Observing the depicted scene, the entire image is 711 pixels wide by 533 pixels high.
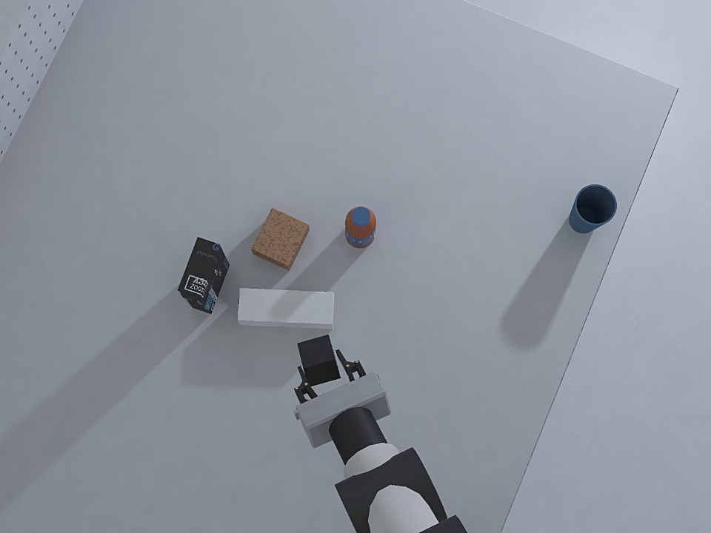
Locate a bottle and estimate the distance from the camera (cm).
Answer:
(360,227), 190.3 cm

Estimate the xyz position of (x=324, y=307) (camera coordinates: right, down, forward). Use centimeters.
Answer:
(-5.1, 6.8, 193.7)

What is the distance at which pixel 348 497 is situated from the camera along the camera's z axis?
5.087 ft

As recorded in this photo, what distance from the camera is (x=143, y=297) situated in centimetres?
199.3

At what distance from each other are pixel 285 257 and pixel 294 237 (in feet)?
0.122

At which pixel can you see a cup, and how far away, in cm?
(592, 208), 201.6 cm

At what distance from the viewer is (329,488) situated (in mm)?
1935

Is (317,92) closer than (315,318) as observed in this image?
No

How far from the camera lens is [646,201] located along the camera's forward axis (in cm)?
293.0

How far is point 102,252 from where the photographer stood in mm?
2007

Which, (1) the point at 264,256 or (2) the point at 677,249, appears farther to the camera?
(2) the point at 677,249

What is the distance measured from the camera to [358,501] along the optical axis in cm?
154.5

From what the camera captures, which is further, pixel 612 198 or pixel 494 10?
pixel 494 10

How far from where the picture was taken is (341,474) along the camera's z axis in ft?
6.363

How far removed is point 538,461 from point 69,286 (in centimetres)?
129.8

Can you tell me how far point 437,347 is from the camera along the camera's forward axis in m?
1.981

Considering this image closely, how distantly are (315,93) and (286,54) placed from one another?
3.53 inches

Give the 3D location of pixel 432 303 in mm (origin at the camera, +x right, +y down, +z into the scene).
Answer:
(130, 62, 1996)

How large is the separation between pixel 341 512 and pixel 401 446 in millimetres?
145
